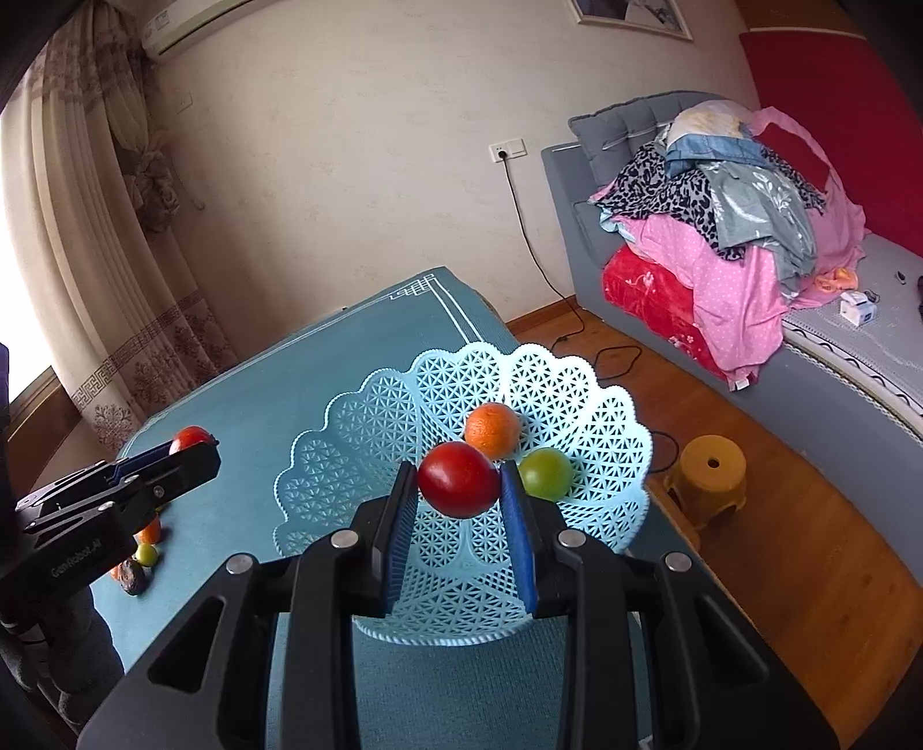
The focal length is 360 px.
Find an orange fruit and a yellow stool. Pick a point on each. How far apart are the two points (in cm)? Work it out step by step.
Orange fruit: pixel (492, 430), depth ≈ 22.6 cm
Yellow stool: pixel (711, 471), depth ≈ 70.5 cm
Offset in the image plane ≈ 64.6 cm
Depth offset = 70.5 - 22.6 = 47.9 cm
Total distance = √(offset in the image plane² + depth offset²) = √(64.6² + 47.9²) = 80.4 cm
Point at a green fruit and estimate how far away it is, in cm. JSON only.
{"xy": [546, 473], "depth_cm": 18.9}
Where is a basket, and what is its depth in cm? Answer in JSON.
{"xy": [346, 462], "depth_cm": 23.6}
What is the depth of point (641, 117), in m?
1.196
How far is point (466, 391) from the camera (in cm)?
27.2
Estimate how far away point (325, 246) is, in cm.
139.2
